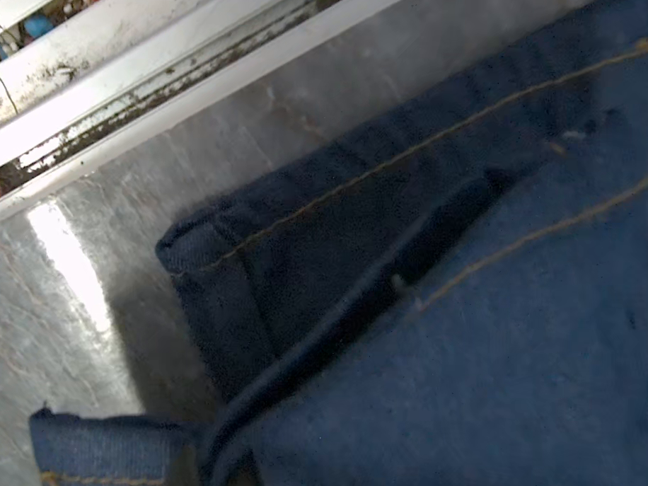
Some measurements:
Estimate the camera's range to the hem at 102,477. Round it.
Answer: I'd say 12 centimeters.
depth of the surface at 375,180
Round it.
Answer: Approximately 14 centimeters.
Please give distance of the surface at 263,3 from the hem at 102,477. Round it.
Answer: Roughly 13 centimeters in a straight line.
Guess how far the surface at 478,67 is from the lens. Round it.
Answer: Close to 13 centimeters.
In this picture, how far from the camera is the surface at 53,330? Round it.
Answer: Somewhere near 14 centimeters.
